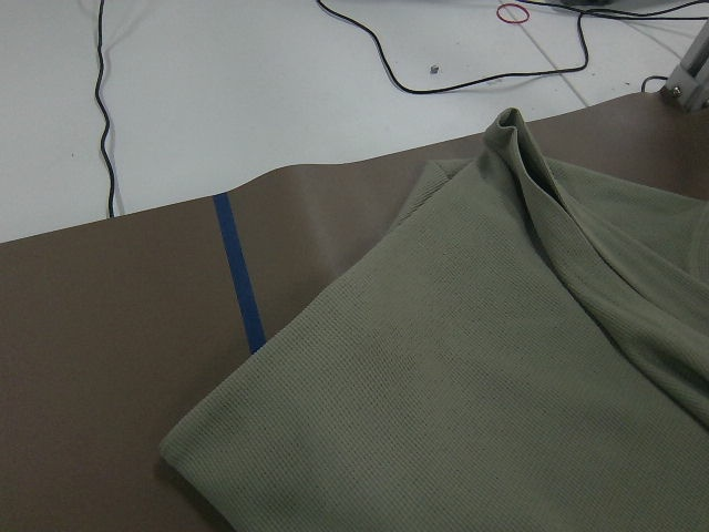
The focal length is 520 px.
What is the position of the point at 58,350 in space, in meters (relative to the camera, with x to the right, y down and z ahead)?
(-0.171, 0.047, 0.296)

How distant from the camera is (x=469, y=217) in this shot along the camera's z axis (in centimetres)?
34.9

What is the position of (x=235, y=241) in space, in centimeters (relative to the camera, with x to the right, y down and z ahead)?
(-7.8, -1.8, 33.8)

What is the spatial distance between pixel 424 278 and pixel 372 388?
3.12 inches

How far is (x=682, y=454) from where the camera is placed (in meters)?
0.271

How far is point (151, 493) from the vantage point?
0.844ft

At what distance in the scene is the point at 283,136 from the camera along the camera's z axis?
21.15 inches

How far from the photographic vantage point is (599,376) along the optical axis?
29.5 cm

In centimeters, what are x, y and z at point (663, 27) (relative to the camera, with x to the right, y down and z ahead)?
(39.6, -31.1, 65.8)

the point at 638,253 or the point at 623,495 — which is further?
the point at 638,253

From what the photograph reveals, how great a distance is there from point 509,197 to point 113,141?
399mm

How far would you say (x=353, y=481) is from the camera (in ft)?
0.858

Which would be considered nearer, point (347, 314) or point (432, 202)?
point (347, 314)

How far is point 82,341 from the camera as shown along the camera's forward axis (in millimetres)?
299

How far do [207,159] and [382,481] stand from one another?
373 millimetres

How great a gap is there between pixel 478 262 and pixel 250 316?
0.148m

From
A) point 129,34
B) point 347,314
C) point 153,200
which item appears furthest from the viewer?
point 129,34

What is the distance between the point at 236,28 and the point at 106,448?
0.532 m

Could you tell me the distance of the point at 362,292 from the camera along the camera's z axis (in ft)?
1.022

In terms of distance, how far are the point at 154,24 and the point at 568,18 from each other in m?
0.523

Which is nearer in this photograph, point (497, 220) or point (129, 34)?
point (497, 220)

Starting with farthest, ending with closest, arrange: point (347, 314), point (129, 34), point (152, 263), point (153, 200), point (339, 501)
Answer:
1. point (129, 34)
2. point (153, 200)
3. point (152, 263)
4. point (347, 314)
5. point (339, 501)

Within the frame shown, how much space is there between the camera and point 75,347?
29.7cm
